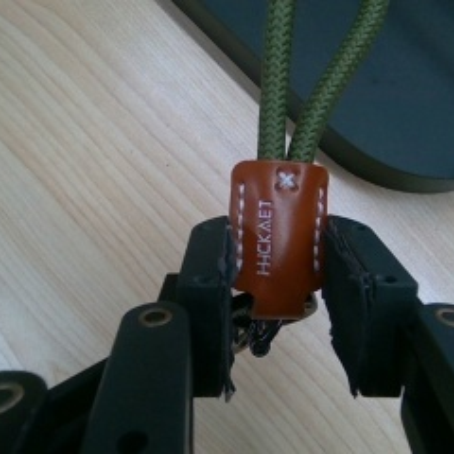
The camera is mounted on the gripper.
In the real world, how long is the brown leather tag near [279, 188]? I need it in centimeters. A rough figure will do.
3
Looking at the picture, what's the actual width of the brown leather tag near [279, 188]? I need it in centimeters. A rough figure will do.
2
